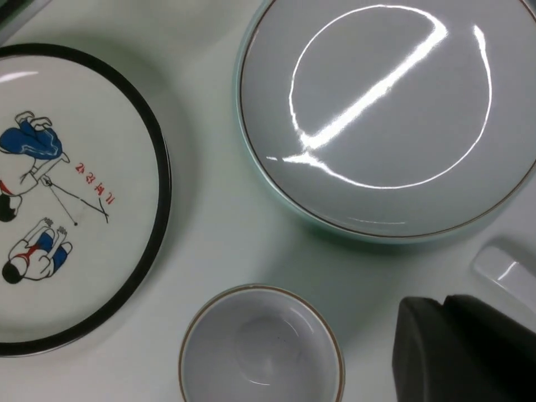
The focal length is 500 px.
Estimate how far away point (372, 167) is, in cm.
29.5
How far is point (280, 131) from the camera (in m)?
0.298
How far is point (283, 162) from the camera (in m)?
0.294
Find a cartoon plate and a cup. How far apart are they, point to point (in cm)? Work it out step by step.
Cartoon plate: pixel (27, 165), depth ≈ 31.9 cm
Cup: pixel (260, 353), depth ≈ 29.2 cm
Offset in the image plane ≈ 18.3 cm
Depth offset = 31.9 - 29.2 = 2.7 cm
Total distance = √(offset in the image plane² + depth offset²) = √(18.3² + 2.7²) = 18.5 cm
